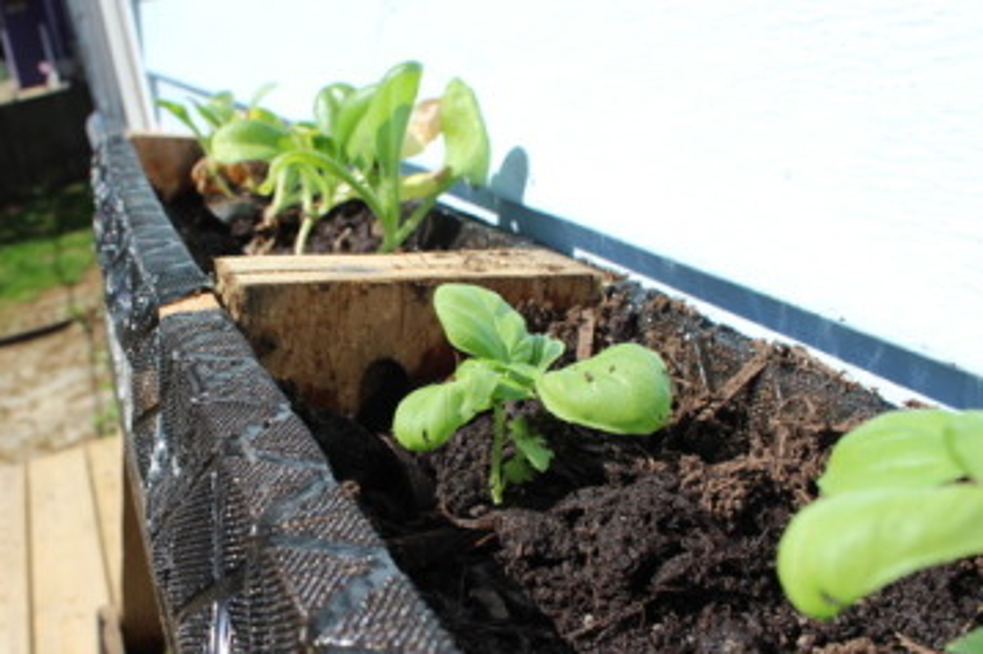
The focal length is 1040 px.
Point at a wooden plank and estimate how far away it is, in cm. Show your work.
Position in the image: (374, 311)
Endpoints: (245, 333), (597, 278)
Span in the image = √((597 - 245)² + (333 - 278)²) = 356 px
True span ≈ 13.5 cm
Distance from the camera = focal length × true span / span in the image = 1040 × 13.5 / 356 = 39.4 cm
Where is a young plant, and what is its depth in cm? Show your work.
Position in the image: (525, 377)
Endpoints: (410, 394), (671, 397)
Span in the image = √((671 - 410)² + (397 - 394)²) = 261 px
True span ≈ 7.4 cm
Distance from the camera = focal length × true span / span in the image = 1040 × 7.4 / 261 = 29.5 cm
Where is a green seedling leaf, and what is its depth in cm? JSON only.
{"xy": [882, 542], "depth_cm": 17.1}
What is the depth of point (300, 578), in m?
0.220
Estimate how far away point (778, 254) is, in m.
0.356
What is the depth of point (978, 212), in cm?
29.1
